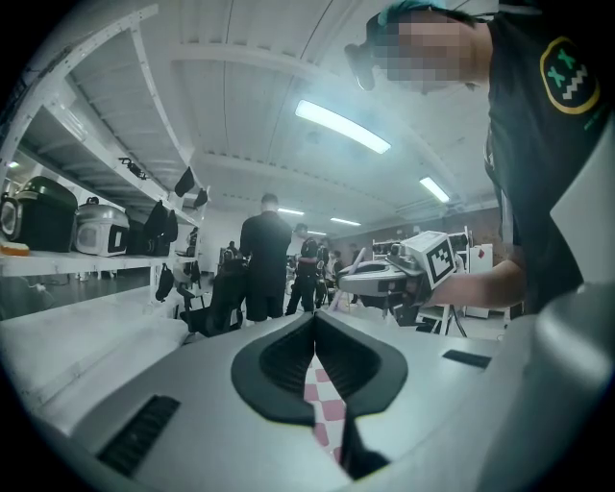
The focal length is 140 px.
[request] How far is point (369, 191) from where the picture was taken? Roughly is fine.
[reply] 3.4 meters or so.
[request] How far is point (256, 189) from where the picture was taken? Roughly is fine.
[reply] 3.6 meters or so.
[request] How far is point (243, 163) from where the picture was taken? Roughly is fine.
[reply] 2.4 meters or so.
[request] How far is point (256, 164) from where the picture was taken? Roughly is fine.
[reply] 2.5 meters or so.
[request] How far is point (371, 222) from where the picture was taken? Roughly is fine.
[reply] 5.1 meters or so.
[request] How far is point (250, 152) from where the picture was taken? Roughly is fine.
[reply] 2.2 meters or so.
